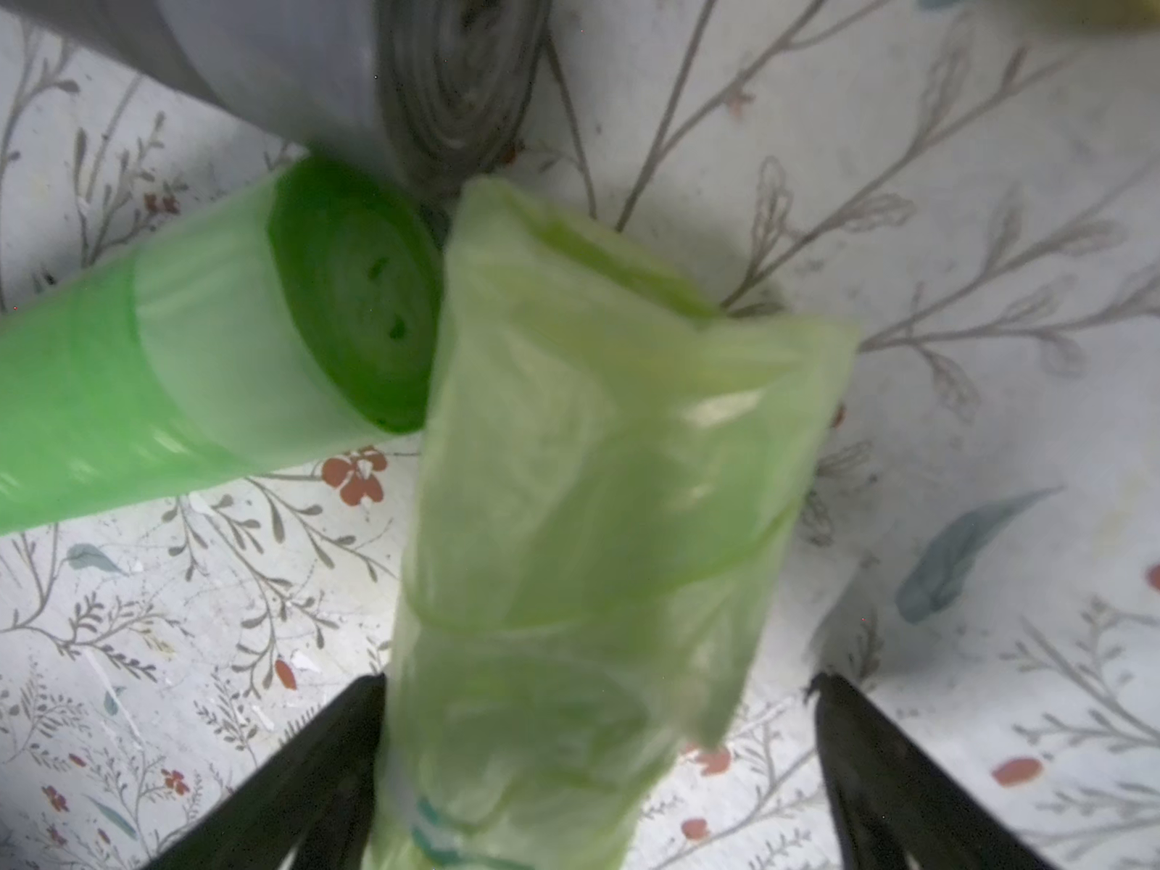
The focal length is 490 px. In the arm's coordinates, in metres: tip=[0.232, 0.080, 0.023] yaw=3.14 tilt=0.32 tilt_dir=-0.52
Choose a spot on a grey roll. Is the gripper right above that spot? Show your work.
Grey roll: at (393, 83)
Where the gripper would land: (631, 640)
Error right in the picture: about -0.020 m
Error up in the picture: about 0.095 m
Picture right, in the arm's axes = (cos(yaw), sin(yaw)) = (cos(3.14), sin(3.14)) = (-1.000, 0.002)
Picture up, in the arm's axes = (-sin(yaw), cos(yaw)) = (-0.002, -1.000)
Move = error right * picture right + error up * picture up = -0.020 * (-1.000, 0.002) + 0.095 * (-0.002, -1.000) = (0.020, -0.095) m
New position = tip + move = (0.232, 0.080) + (0.020, -0.095) = (0.252, -0.015) m
Length of the move = sqrt(0.020^2 + (-0.095)^2) = 0.097 m
Lined up (within 0.02 m)? 0.097 >= 0.02, so no
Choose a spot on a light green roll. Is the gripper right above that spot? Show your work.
Light green roll: at (229, 354)
Where the gripper would land: (631, 640)
Error right in the picture: about -0.050 m
Error up in the picture: about 0.065 m
Picture right, in the arm's axes = (cos(yaw), sin(yaw)) = (cos(3.14), sin(3.14)) = (-1.000, 0.002)
Picture up, in the arm's axes = (-sin(yaw), cos(yaw)) = (-0.002, -1.000)
Move = error right * picture right + error up * picture up = -0.050 * (-1.000, 0.002) + 0.065 * (-0.002, -1.000) = (0.050, -0.065) m
New position = tip + move = (0.232, 0.080) + (0.050, -0.065) = (0.282, 0.015) m
Length of the move = sqrt(0.050^2 + (-0.065)^2) = 0.082 m
Lined up (within 0.02 m)? 0.082 >= 0.02, so no
